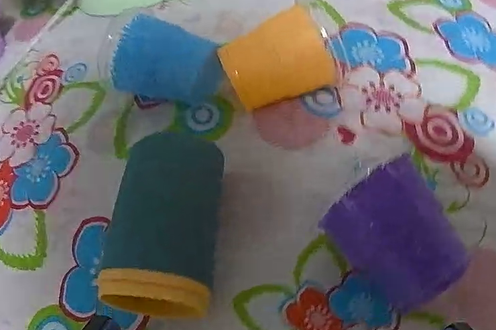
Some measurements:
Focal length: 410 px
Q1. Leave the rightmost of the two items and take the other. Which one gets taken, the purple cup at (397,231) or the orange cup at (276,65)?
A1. the orange cup

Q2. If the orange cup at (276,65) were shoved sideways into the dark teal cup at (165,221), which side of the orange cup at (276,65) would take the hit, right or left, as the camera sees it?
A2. left

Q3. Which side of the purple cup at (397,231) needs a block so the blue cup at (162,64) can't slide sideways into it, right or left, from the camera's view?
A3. left

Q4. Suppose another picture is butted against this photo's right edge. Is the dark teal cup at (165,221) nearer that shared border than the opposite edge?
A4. no

